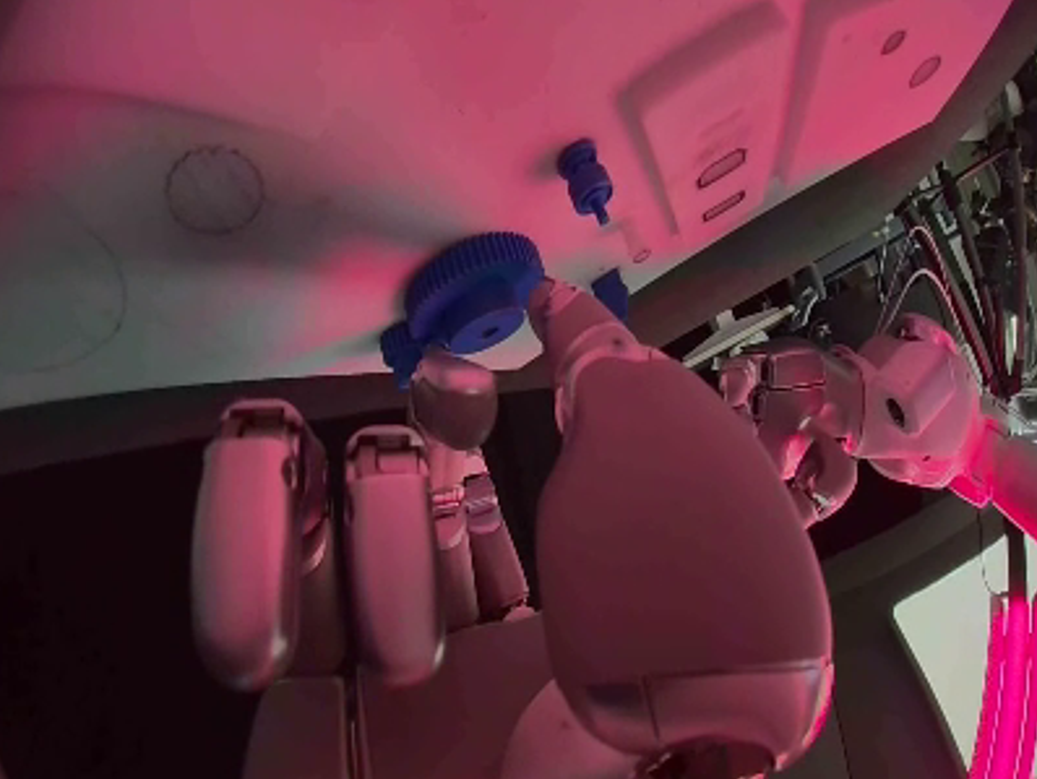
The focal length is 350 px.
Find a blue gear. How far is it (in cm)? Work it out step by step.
Position in the image: (472, 295)
Opposite edges: (411, 336), (537, 253)
Size in the image = √((537 - 411)² + (336 - 253)²) = 151 px
Physical size ≈ 5.7 cm
Distance = focal length × physical size / size in the image = 350 × 5.7 / 151 = 13.2 cm
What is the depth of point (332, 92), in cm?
5.0
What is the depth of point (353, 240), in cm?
9.2
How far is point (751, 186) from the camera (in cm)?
14.2
